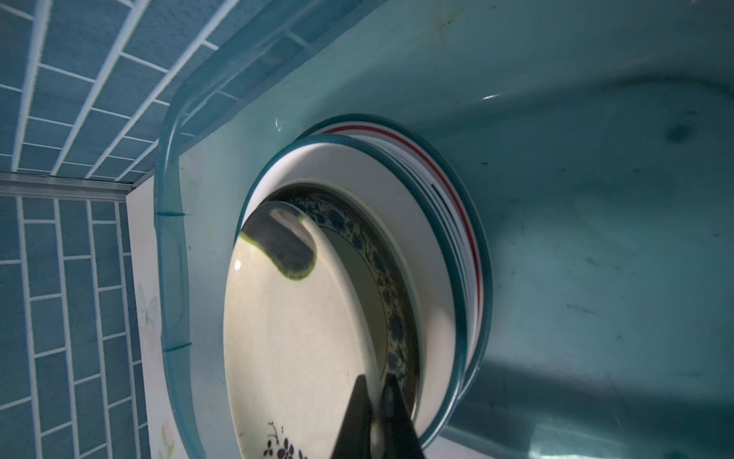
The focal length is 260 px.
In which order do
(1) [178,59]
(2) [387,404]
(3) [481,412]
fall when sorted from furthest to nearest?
1. (1) [178,59]
2. (3) [481,412]
3. (2) [387,404]

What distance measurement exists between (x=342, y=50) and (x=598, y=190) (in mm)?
193

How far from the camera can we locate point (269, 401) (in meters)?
0.149

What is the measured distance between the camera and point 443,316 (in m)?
0.112

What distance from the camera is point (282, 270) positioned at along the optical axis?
138 mm

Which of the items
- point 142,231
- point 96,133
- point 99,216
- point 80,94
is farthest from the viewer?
point 99,216

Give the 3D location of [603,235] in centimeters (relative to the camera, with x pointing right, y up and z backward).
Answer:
(10.9, 0.1, -12.0)

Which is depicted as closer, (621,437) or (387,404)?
(387,404)

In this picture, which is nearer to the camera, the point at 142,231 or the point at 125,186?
the point at 142,231

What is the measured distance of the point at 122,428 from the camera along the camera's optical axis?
0.519 metres

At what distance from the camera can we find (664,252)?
110mm

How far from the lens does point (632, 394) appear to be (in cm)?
11.7

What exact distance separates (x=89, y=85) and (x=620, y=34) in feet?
1.414

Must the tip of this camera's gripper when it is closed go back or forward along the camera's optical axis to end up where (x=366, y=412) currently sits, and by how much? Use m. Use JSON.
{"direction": "back", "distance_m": 0.022}

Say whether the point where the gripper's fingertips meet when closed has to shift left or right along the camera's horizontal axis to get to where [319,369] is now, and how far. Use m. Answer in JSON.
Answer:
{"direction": "left", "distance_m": 0.025}

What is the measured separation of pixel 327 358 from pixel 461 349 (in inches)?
2.42

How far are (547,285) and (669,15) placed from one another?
0.116 meters

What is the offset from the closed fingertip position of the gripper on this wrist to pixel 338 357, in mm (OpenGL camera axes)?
(-14, 1, -20)

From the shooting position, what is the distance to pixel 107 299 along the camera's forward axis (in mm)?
521

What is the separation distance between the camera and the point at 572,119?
0.410ft

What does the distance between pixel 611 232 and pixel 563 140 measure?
0.046 m

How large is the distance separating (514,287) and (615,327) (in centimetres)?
4.3

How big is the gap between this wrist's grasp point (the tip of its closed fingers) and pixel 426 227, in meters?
0.063

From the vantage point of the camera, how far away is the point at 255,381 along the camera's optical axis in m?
0.158

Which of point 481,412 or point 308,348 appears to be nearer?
point 308,348

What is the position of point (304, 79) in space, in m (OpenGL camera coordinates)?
(-0.058, 0.131, -0.230)

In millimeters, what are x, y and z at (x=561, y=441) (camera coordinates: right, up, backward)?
(99, -98, -132)
